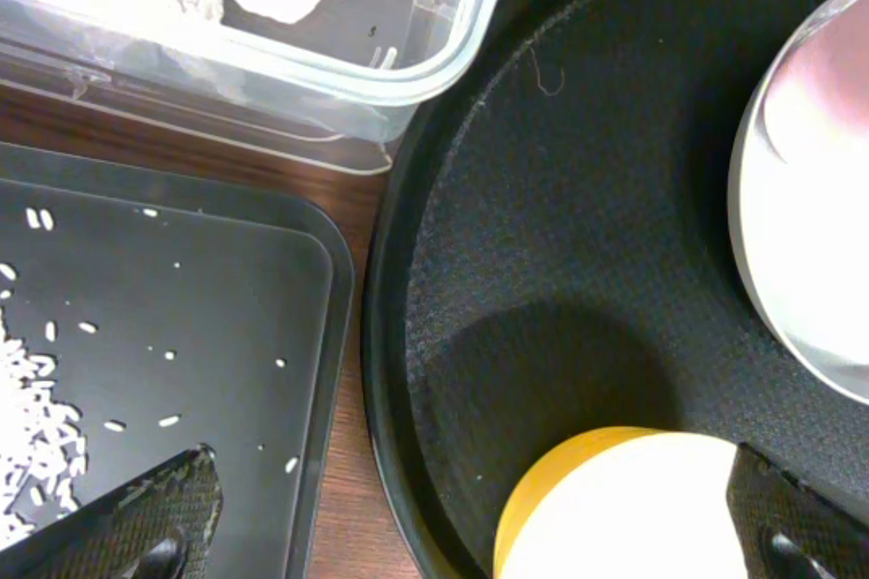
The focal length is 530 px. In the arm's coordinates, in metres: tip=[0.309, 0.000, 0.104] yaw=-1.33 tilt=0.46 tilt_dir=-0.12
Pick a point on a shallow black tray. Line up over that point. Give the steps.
Shallow black tray: at (244, 308)
Going straight down, the gripper lands at: (427, 366)
Offset right in the picture ~ -0.068 m
Offset up in the picture ~ 0.023 m
Picture right, in the arm's axes = (cos(yaw), sin(yaw)) = (cos(-1.33), sin(-1.33)) = (0.238, -0.971)
Picture up, in the arm's axes = (-sin(yaw), cos(yaw)) = (0.971, 0.238)
Move = offset right * picture right + offset up * picture up = -0.068 * (0.238, -0.971) + 0.023 * (0.971, 0.238) = (0.006, 0.072) m
New position = tip + move = (0.309, 0.000) + (0.006, 0.072) = (0.315, 0.072) m
Distance to move = sqrt(0.006**2 + 0.072**2) = 0.072 m
Already lined up (within 0.02 m)? 0.072 >= 0.02, so no
